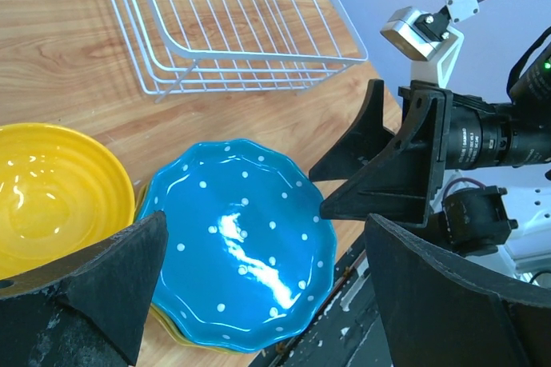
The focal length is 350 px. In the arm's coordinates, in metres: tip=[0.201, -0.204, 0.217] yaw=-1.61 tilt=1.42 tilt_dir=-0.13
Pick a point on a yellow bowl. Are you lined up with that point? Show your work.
Yellow bowl: pixel (28, 193)
Going straight down, the gripper lands at: (137, 293)
Gap right in the picture ~ -0.101 m
Gap up in the picture ~ 0.060 m
Picture right, in the arm's axes = (cos(yaw), sin(yaw)) = (cos(-1.61), sin(-1.61)) = (-0.039, -0.999)
Picture up, in the arm's axes = (-sin(yaw), cos(yaw)) = (0.999, -0.039)
Move = gap right * picture right + gap up * picture up = -0.101 * (-0.039, -0.999) + 0.060 * (0.999, -0.039) = (0.064, 0.099) m
Goal = tip + move = (0.201, -0.204) + (0.064, 0.099) = (0.265, -0.105) m
Distance to move = sqrt(0.064**2 + 0.099**2) = 0.118 m
Lined up (within 0.02 m)? 0.118 >= 0.02, so no
